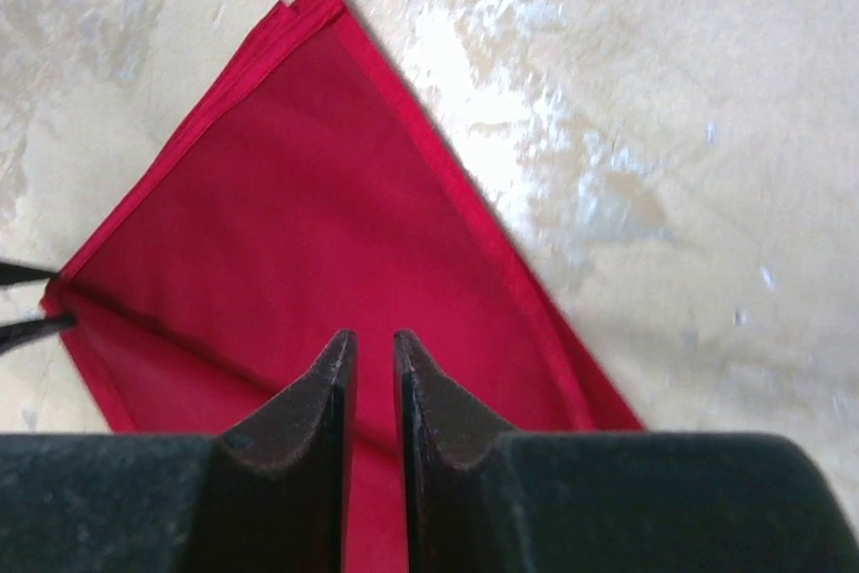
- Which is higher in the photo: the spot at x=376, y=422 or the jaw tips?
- the jaw tips
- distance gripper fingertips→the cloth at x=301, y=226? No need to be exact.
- roughly 0.09 metres
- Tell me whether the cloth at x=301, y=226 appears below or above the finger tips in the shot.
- above
